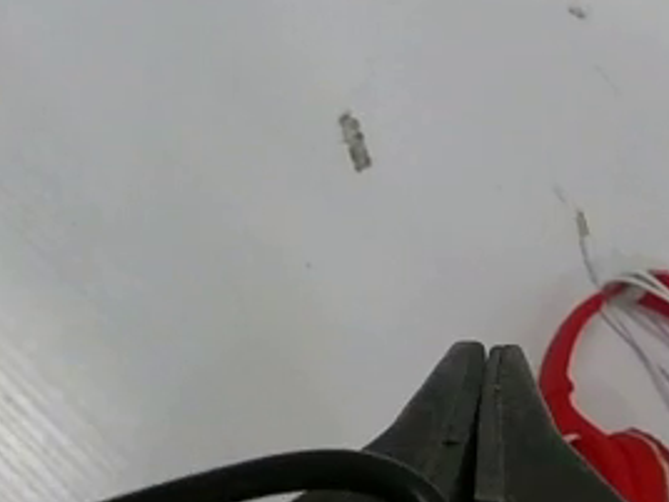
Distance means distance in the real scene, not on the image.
Q1. Work out how far the spot at 338,285 is from the spot at 295,53.
A1. roughly 123 millimeters

Q2. Work out how far the spot at 223,385 is from the camera's viewpoint.
A2. roughly 450 millimeters

Q3. How far apart are the spot at 265,186 and the spot at 300,76 in real space, point to point?
A3. roughly 63 millimeters

Q4. Depth order question: does the spot at 338,285 come after the spot at 582,73 going away from the camera? Yes or no?
A4. no

Q5. Estimate depth: the spot at 295,53.
A5. roughly 509 millimeters

Q6. What's the depth of the spot at 265,186 in this frame?
A6. roughly 484 millimeters

Q7. how far away is the spot at 300,76 from the camera in this shot
A7. roughly 505 millimeters

Q8. How much distance separates the camera from the spot at 263,153?
A8. roughly 488 millimeters

